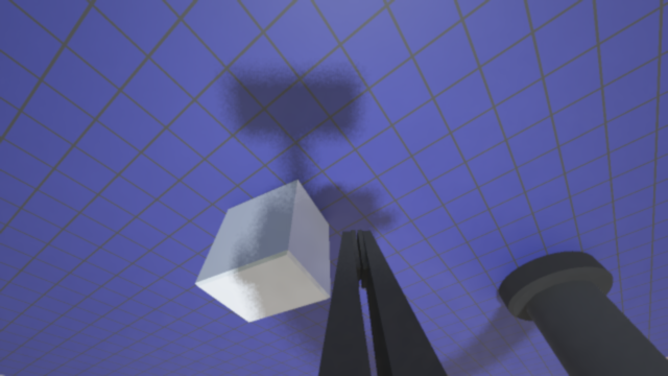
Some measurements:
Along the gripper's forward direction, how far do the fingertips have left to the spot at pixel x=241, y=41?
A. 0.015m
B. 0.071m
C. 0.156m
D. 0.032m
B
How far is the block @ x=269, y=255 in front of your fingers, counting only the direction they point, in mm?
12mm
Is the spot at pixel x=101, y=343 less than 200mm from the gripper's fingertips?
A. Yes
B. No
B
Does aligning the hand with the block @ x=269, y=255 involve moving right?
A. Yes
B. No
B
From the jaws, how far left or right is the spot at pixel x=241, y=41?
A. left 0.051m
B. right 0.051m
A
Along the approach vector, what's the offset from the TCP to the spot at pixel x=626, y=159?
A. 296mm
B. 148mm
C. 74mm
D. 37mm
C
